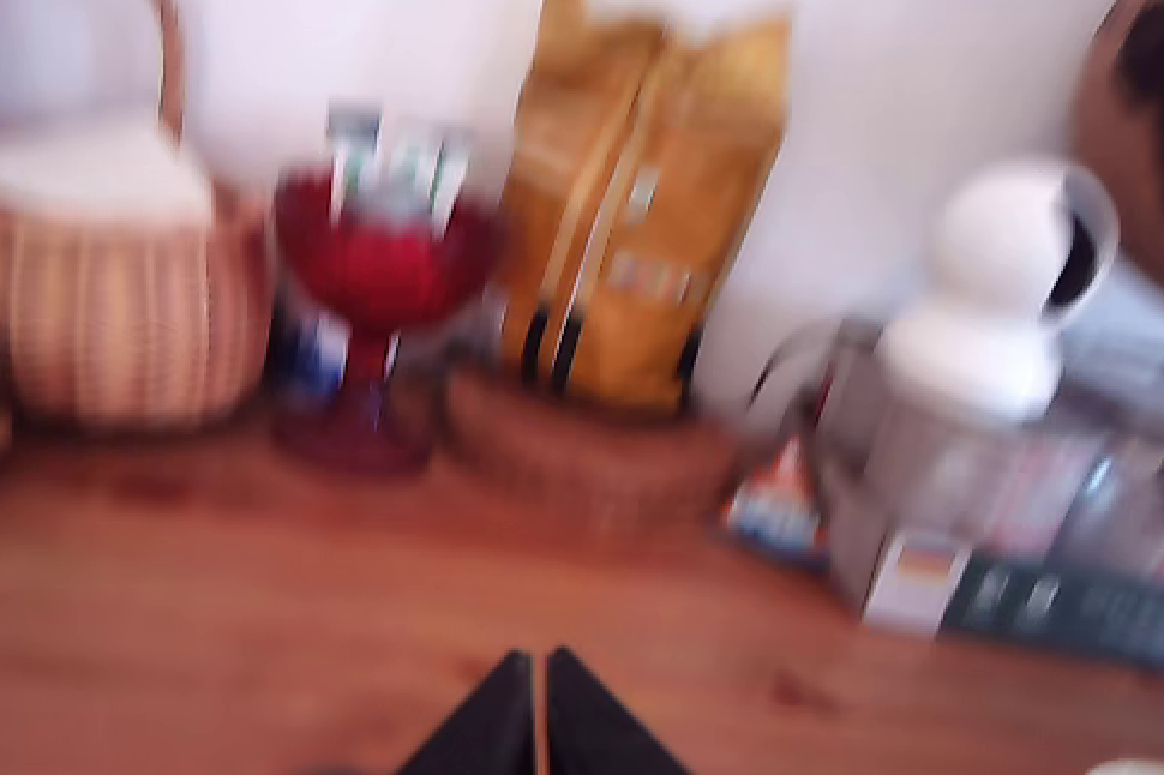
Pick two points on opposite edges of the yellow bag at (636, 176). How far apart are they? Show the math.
Actual size ~ 20.8 cm
Edges: (584, 396), (671, 32)
Size in the image = sqrt((671 - 584)**2 + (396 - 32)**2) = 374 px
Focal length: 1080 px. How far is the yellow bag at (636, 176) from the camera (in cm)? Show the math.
Distance = focal length * actual size / size in the image = 1080 * 20.8 / 374 = 60.1 cm
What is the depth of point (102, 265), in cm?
51.2
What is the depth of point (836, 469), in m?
0.60
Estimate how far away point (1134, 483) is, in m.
0.53
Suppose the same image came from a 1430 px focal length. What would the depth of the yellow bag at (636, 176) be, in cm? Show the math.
Distance = focal length * actual size / size in the image = 1430 * 20.8 / 374 = 79.5 cm
